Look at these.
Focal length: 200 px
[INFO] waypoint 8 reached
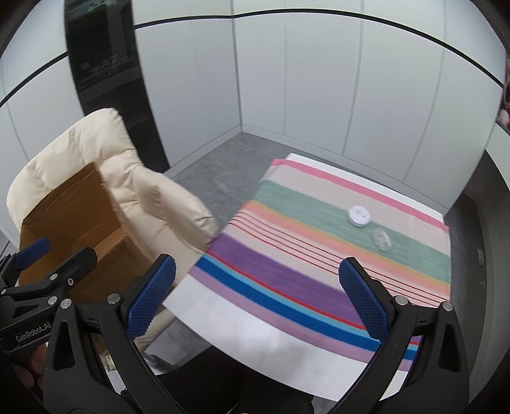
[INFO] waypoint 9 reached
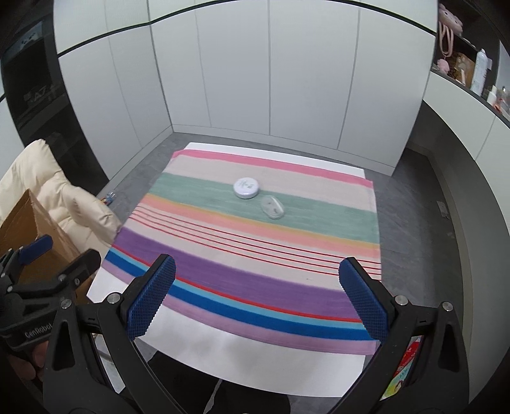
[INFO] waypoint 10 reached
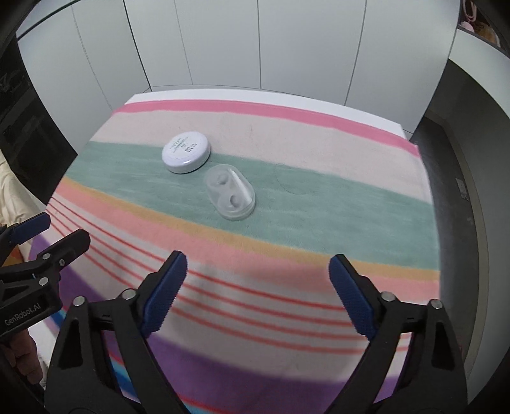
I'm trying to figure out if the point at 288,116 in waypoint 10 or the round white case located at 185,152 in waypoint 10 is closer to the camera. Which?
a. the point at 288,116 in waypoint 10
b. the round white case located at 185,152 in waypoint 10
b. the round white case located at 185,152 in waypoint 10
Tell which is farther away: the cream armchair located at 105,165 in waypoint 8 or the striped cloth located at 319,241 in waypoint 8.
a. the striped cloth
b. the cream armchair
b. the cream armchair
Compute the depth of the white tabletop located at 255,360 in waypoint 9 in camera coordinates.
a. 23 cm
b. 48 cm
a. 23 cm
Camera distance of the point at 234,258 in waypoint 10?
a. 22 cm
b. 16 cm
b. 16 cm
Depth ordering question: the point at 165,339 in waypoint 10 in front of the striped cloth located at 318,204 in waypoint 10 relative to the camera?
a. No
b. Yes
b. Yes
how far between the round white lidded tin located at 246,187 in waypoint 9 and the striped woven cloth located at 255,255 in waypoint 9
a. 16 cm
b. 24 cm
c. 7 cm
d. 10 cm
a. 16 cm
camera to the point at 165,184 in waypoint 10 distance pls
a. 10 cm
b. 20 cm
b. 20 cm
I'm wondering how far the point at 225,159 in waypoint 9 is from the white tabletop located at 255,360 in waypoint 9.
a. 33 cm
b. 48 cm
b. 48 cm
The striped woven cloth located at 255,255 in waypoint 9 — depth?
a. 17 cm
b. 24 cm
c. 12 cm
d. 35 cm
d. 35 cm
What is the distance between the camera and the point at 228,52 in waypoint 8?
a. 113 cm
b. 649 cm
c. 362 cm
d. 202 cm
a. 113 cm
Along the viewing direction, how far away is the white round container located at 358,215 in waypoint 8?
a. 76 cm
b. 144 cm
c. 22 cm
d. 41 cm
d. 41 cm
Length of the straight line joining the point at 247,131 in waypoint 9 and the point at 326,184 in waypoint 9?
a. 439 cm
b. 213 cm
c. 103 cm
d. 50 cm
c. 103 cm
